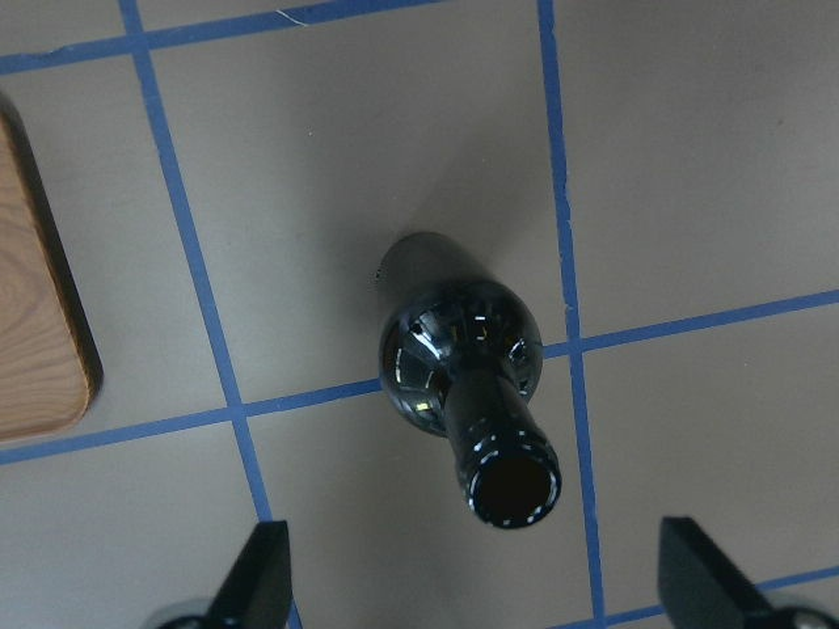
Question: Need depth of the bottle from the camera. Give it in m. Round it. Format: JSON
Answer: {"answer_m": 0.24}

